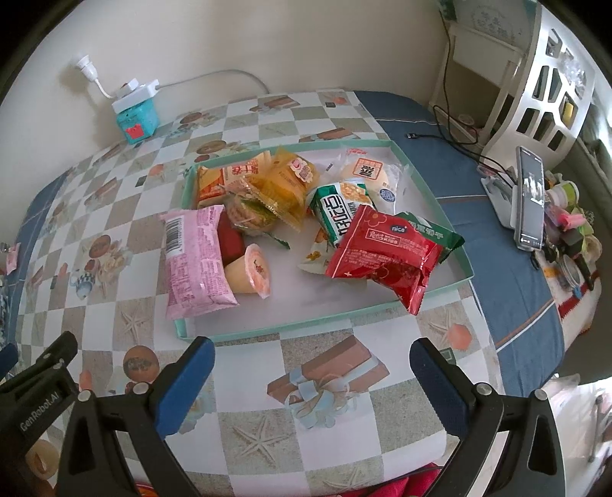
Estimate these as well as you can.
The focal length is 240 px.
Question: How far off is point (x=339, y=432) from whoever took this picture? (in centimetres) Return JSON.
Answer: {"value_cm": 15.9}

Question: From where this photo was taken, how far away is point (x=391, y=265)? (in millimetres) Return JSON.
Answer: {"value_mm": 173}

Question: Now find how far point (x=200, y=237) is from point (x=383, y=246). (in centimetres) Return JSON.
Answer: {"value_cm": 14.5}

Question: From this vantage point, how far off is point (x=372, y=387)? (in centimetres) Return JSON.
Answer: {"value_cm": 17.9}

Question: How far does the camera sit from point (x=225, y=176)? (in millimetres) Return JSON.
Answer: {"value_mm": 239}

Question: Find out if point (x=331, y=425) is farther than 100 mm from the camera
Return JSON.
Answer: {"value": true}

